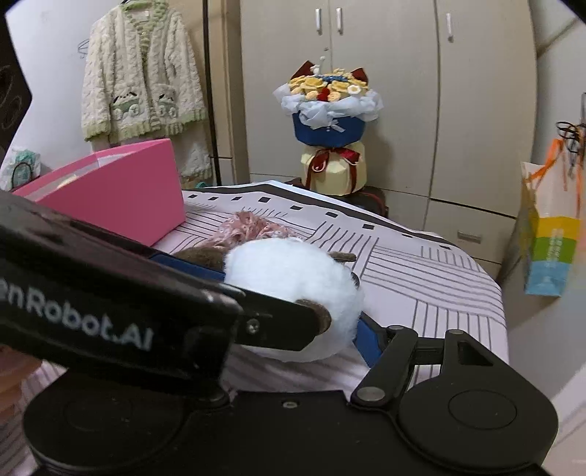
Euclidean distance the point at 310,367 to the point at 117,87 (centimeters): 114.4
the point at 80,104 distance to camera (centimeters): 104.7
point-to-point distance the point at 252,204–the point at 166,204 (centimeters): 13.4
